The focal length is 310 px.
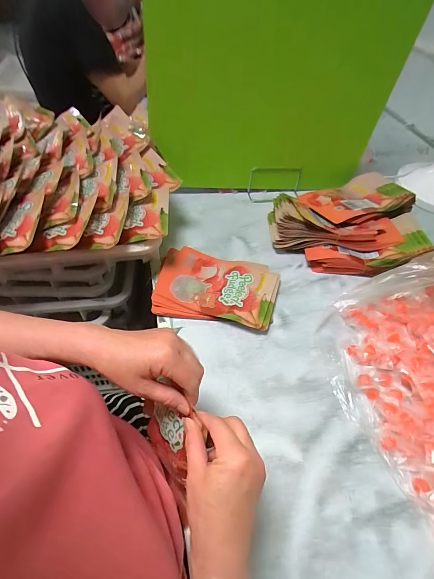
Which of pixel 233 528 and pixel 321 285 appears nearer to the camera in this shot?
pixel 233 528

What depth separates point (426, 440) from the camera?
1.584 feet

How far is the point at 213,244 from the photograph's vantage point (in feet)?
2.537

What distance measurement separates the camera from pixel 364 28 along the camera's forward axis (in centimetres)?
41.1

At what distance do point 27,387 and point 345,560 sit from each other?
1.464ft

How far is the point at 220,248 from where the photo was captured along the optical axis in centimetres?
76.9

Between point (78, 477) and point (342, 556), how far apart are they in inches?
14.84

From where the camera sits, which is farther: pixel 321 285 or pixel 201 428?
pixel 321 285

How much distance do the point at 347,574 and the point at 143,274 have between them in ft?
1.965

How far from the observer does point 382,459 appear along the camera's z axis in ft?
1.588

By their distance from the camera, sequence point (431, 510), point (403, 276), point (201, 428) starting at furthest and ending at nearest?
point (403, 276)
point (431, 510)
point (201, 428)

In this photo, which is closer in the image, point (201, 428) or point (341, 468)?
point (201, 428)

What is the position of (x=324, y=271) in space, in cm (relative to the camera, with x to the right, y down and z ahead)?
(25.3, -4.3, 73.0)

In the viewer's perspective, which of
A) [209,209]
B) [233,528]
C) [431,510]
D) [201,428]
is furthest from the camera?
[209,209]

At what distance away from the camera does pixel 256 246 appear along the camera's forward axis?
2.569 feet

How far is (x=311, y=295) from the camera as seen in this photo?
2.268 feet

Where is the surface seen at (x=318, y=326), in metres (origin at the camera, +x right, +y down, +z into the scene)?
(0.206, 0.076, 0.633)

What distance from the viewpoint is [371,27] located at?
1.414 ft

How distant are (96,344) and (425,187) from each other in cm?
106.2

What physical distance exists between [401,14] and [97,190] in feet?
2.022

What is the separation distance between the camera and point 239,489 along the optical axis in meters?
0.267

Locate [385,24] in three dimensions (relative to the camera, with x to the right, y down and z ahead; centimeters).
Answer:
(25.6, -40.3, 47.1)

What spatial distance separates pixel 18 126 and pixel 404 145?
1.263 metres
